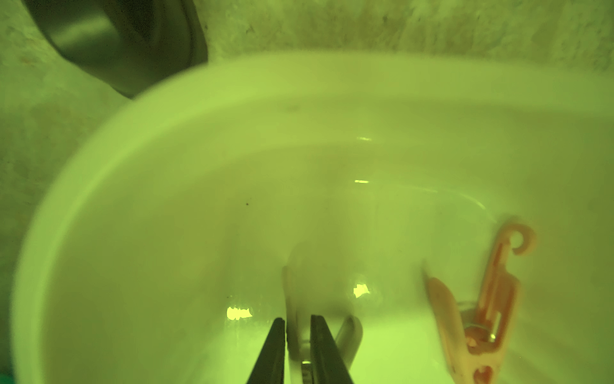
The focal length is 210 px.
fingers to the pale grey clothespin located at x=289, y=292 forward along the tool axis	0.5in
